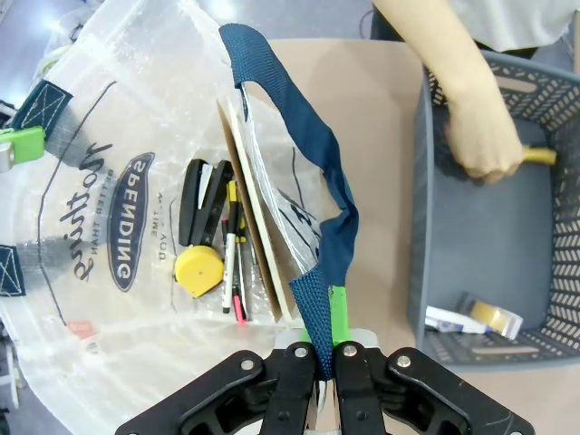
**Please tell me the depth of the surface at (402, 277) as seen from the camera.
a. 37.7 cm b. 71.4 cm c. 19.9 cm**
a.

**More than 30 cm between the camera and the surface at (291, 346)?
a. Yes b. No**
b.

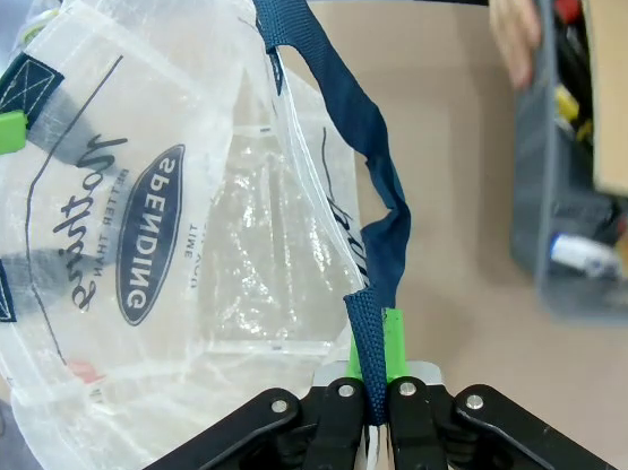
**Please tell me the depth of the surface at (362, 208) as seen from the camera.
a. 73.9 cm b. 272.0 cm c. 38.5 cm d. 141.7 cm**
c.

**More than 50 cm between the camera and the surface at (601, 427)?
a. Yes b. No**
b.

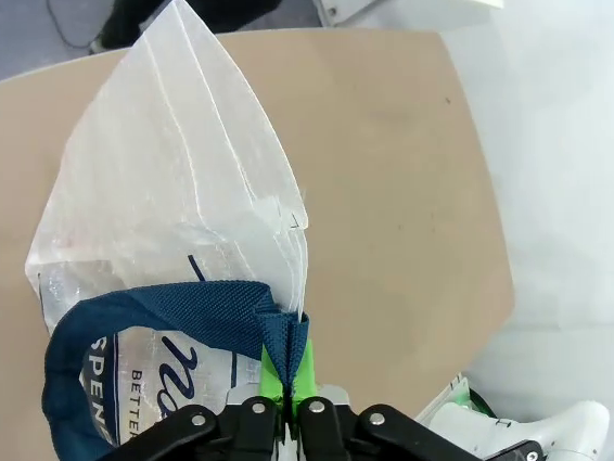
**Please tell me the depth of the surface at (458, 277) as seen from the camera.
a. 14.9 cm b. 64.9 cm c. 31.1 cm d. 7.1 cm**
b.

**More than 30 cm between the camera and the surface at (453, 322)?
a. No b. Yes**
b.

